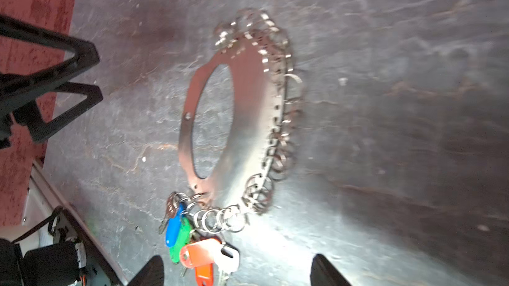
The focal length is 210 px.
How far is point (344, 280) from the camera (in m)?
0.076
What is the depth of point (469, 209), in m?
0.119
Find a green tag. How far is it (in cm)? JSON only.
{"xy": [183, 239], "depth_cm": 22.4}
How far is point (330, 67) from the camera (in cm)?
16.2
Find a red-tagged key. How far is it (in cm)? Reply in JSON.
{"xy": [198, 253], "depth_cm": 21.2}
